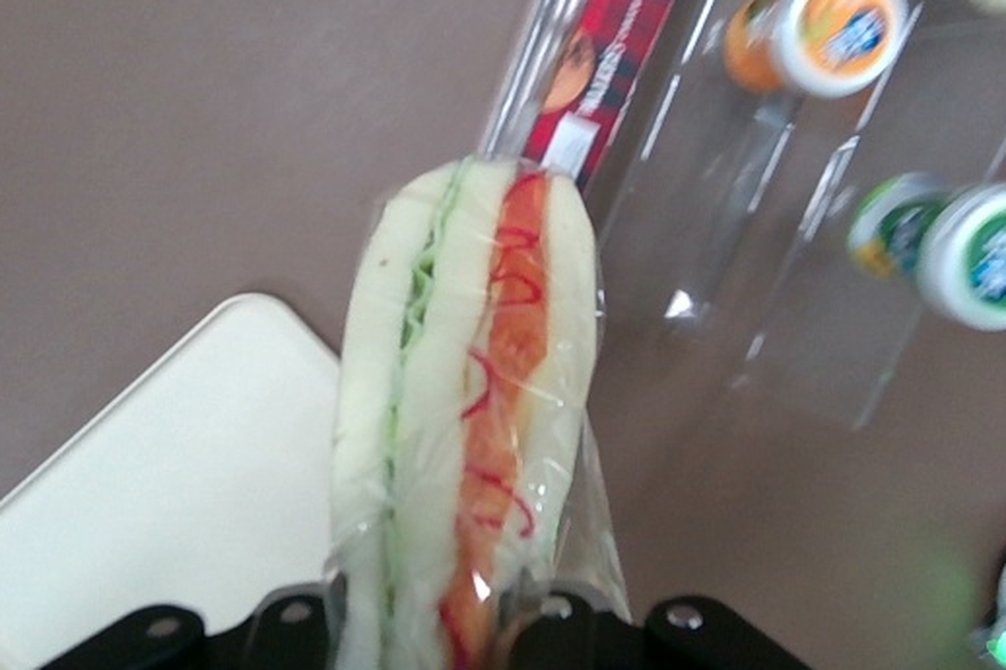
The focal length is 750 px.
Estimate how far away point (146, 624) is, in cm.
10.4
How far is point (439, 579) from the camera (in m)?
0.121
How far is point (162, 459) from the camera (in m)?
0.541
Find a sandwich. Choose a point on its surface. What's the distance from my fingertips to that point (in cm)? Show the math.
Where the fingertips would meet: pixel (447, 543), depth ≈ 15.5 cm
Sandwich: pixel (470, 335), depth ≈ 14.7 cm
Ahead = object depth - fingertip depth = 14.7 - 15.5 = -0.8 cm
Right of the fingertips ≈ 0.5 cm
Down from the fingertips ≈ -4.4 cm
Straight-line distance = √(ahead² + right² + down²) = √((-0.8)² + 0.5² + (-4.4)²) = 4.5 cm
